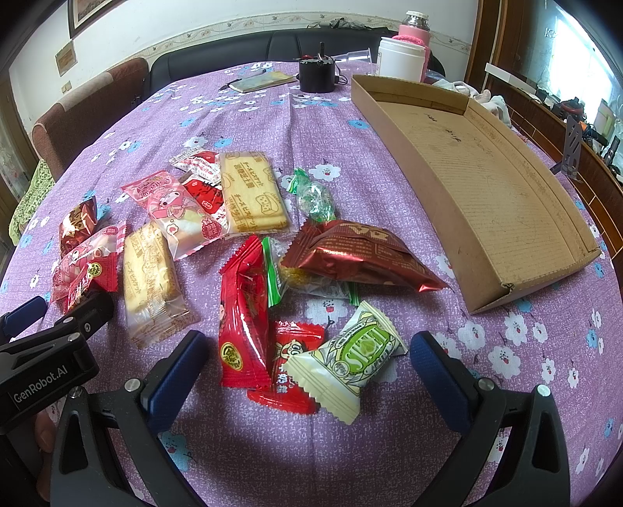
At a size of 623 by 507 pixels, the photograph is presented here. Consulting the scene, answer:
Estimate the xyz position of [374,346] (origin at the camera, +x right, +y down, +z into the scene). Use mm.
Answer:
(27, 36, 95)

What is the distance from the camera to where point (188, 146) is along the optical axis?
0.21 m

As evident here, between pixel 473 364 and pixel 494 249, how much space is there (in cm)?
8.8

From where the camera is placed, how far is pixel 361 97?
8.78 inches

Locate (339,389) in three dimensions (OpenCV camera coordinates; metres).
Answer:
(0.011, 0.049, 0.082)

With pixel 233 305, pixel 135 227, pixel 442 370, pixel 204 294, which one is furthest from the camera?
pixel 135 227

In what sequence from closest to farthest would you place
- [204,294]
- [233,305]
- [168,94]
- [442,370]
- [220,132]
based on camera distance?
[442,370]
[233,305]
[204,294]
[220,132]
[168,94]

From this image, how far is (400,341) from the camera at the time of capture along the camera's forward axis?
0.359ft

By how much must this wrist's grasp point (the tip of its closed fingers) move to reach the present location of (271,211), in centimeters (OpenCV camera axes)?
(-2.5, -6.9, 1.8)

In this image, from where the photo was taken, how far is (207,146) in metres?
0.21

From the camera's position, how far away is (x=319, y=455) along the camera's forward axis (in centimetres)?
8.1

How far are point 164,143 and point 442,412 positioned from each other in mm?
345

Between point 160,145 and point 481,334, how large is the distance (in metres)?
0.36

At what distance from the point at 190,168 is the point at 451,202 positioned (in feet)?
0.68

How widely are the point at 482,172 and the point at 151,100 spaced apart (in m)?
0.65

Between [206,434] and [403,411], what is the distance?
9.4cm

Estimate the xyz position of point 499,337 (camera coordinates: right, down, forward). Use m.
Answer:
(0.117, 0.046, 0.107)

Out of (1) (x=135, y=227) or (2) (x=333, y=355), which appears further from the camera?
(1) (x=135, y=227)

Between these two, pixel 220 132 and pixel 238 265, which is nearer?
pixel 238 265

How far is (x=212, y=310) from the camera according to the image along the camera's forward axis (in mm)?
120

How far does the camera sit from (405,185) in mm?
173

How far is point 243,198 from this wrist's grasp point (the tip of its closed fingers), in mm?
91

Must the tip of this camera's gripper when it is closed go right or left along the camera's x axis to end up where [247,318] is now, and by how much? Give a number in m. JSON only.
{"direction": "left", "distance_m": 0.027}

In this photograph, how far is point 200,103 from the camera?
31.3cm

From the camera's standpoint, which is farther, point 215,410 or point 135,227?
point 135,227

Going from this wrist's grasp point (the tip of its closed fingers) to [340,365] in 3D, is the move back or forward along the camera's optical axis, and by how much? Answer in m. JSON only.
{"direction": "back", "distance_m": 0.042}

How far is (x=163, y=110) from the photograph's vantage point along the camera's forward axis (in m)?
0.32
